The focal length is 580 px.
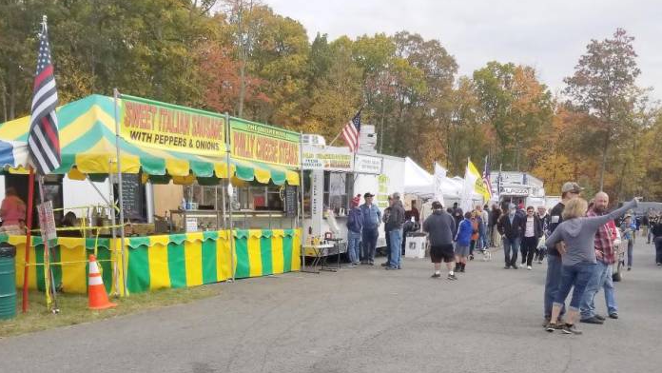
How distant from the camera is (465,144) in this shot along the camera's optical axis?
2153 inches

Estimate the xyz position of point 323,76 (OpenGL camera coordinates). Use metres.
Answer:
(-0.51, 7.95, -42.32)

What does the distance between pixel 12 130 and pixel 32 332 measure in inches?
179

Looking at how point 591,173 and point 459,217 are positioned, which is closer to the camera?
point 459,217

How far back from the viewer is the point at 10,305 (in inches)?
304

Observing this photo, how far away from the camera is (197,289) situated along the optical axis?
10221 mm

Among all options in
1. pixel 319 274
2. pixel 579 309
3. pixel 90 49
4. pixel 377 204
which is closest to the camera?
pixel 579 309

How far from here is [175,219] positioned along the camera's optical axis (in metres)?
12.7

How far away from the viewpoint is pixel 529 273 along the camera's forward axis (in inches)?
550

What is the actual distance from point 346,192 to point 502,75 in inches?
1697

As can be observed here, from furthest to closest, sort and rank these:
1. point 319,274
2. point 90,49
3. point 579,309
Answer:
point 90,49
point 319,274
point 579,309

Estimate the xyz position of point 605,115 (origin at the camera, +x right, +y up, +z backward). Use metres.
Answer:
(20.52, 5.30, -43.27)

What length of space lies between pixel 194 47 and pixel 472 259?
1716 centimetres

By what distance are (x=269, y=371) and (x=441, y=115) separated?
152 ft

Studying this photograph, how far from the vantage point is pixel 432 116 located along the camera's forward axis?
164 feet

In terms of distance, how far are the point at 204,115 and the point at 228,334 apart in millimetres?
5549

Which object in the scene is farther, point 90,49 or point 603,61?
point 603,61

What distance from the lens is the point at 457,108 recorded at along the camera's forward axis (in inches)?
2040

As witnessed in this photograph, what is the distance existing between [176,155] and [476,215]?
1080 cm

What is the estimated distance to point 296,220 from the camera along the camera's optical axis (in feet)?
46.7

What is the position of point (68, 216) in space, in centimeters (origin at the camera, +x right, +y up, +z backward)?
(-500, -57, -1126)

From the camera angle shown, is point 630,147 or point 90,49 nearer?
point 90,49

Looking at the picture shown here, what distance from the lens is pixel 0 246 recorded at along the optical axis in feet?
25.4
